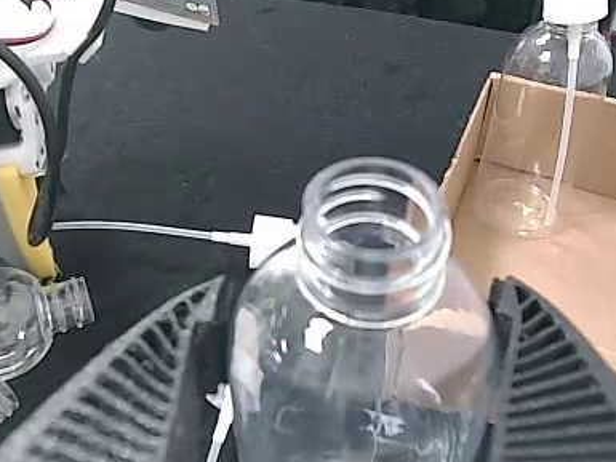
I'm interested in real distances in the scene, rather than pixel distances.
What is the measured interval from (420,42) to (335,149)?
0.120 meters

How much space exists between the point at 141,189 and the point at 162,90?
8.4 cm

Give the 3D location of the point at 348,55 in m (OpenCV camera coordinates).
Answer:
(0.025, -0.109, 0.443)

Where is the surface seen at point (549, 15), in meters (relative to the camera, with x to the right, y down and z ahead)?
(0.092, -0.082, 0.271)

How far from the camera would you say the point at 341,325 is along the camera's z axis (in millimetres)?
103

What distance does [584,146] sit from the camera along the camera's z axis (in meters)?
0.314

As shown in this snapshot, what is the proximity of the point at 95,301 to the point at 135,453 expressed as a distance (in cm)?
23.4

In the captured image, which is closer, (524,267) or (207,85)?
(524,267)

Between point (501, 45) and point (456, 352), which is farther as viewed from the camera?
point (501, 45)

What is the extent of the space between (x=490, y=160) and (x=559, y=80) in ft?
0.195

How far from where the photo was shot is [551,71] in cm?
28.3

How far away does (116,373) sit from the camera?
0.333 feet

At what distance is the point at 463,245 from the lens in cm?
33.2

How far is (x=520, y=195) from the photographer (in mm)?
331

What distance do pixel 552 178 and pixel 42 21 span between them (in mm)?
220

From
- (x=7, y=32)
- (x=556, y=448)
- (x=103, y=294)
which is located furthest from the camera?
(x=103, y=294)

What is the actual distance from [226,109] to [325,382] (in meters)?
0.317

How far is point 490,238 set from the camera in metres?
0.336

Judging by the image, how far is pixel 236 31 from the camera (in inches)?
18.18

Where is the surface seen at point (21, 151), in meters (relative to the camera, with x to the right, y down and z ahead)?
(-0.103, -0.029, 0.262)

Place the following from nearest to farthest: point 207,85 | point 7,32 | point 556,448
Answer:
1. point 556,448
2. point 7,32
3. point 207,85

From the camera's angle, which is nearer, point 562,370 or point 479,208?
point 562,370

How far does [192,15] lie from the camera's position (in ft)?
0.827
